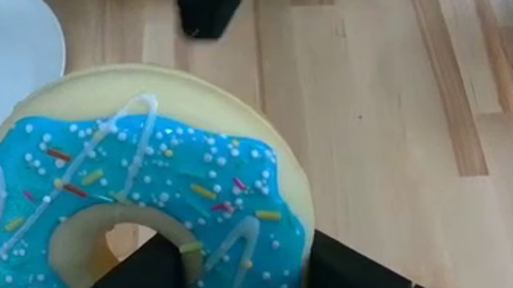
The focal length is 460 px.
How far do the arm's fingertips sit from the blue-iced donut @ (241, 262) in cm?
The separation between the fingertips and the blue-iced donut @ (241, 262) measures 2.1 cm.
